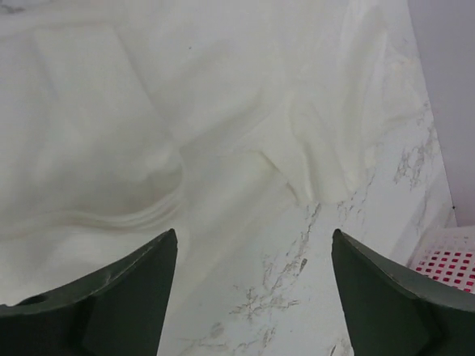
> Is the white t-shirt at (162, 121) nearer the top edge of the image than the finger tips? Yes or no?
Yes.
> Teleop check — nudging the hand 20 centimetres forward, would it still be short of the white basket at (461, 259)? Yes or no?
No.
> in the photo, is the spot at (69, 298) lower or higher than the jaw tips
Lower.
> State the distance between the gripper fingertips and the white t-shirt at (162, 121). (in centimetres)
11.2 centimetres.
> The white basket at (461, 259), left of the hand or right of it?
Right.
